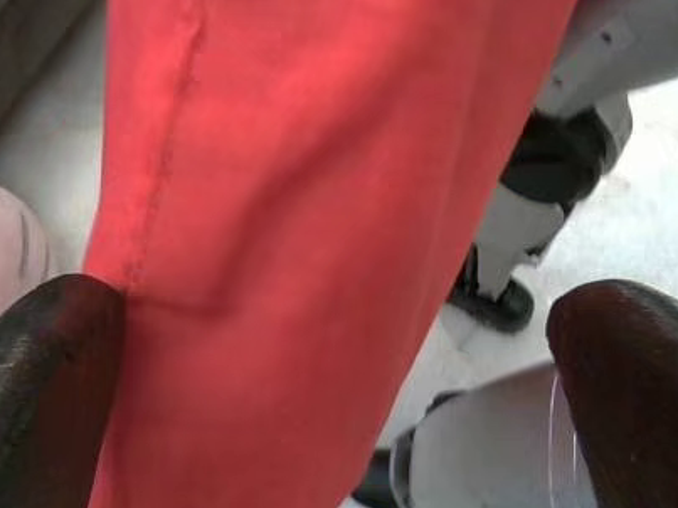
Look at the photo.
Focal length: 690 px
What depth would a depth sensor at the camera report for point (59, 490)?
Estimated at 7.1 cm.

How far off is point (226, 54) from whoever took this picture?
I'd say 8.1 cm.

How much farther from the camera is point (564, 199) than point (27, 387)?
Roughly 38.8 cm.

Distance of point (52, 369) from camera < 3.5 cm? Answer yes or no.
no

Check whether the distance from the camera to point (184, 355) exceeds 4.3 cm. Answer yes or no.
yes

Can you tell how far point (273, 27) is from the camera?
Its depth is about 8.0 cm.

